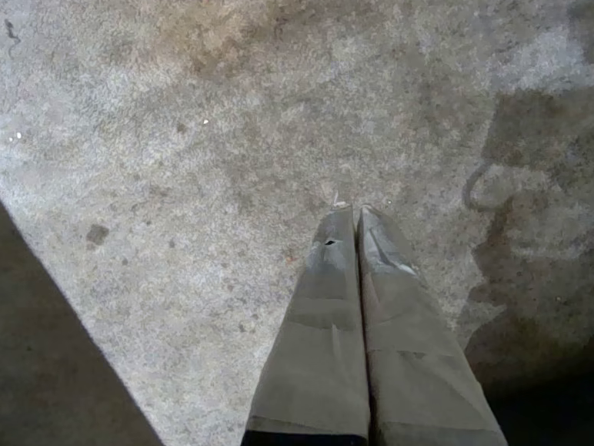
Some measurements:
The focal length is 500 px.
Question: How much distance separates the camera from the spot at (168,21)? (in cm)
Answer: About 41.9 cm

Question: The spot at (246,66) is how far from the spot at (168,21)? (in cm)
Answer: About 7.3 cm

Question: In this image, is the spot at (62,411) over 100 cm away from the camera?
Answer: Nope

Question: I'm trying to figure out if the spot at (246,66) or the spot at (215,306) is closer to the camera. Which?
Answer: The spot at (246,66)

Question: Give the depth of the spot at (61,251) relative to the camera. (in cm)
Answer: About 48.7 cm

